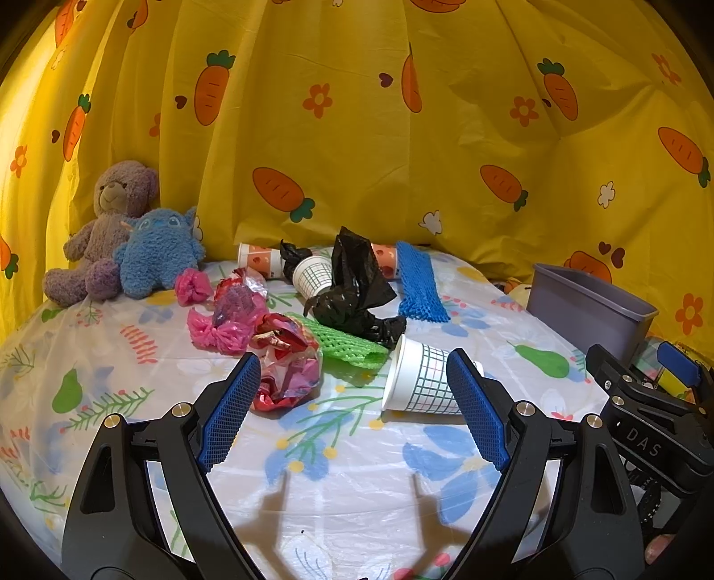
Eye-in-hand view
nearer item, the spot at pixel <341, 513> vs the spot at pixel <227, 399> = spot at pixel <227, 399>
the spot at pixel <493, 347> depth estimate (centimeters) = 31.5
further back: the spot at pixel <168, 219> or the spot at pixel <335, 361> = spot at pixel <168, 219>
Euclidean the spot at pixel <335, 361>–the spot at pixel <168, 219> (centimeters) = 46.0
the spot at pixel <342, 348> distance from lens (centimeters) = 25.6
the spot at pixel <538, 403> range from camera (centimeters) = 21.7
